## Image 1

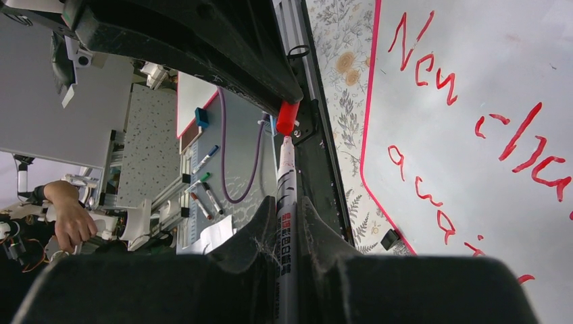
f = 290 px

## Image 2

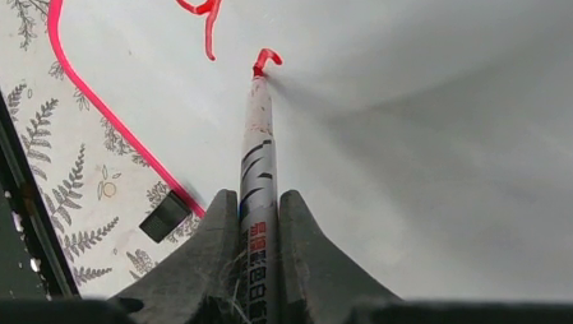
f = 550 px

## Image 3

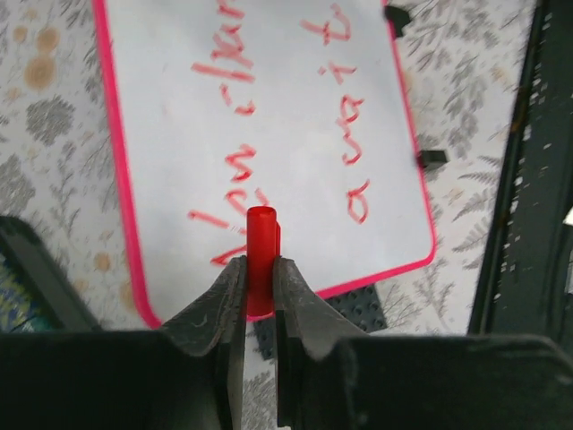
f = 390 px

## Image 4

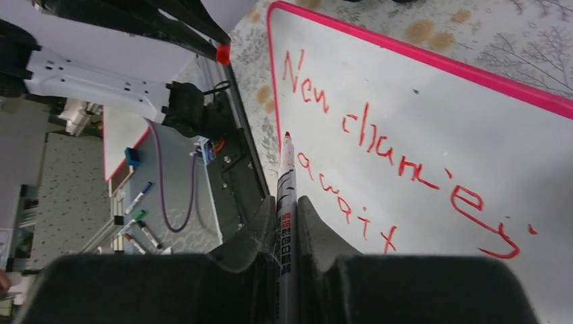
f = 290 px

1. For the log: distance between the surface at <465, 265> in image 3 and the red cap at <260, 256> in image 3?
30.5cm
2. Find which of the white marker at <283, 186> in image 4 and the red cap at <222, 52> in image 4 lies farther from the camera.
the red cap
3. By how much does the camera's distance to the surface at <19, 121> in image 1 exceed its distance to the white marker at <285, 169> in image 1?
173.5cm
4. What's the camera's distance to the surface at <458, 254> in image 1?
25.2cm
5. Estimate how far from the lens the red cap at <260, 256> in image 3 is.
14.1cm
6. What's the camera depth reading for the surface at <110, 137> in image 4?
106.0cm
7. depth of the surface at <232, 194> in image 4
58.1cm
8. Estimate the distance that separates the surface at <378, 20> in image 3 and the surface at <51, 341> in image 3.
40.3cm
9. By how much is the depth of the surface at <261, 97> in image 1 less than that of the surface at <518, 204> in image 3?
18.7cm
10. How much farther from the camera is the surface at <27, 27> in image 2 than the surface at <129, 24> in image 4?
6.5cm
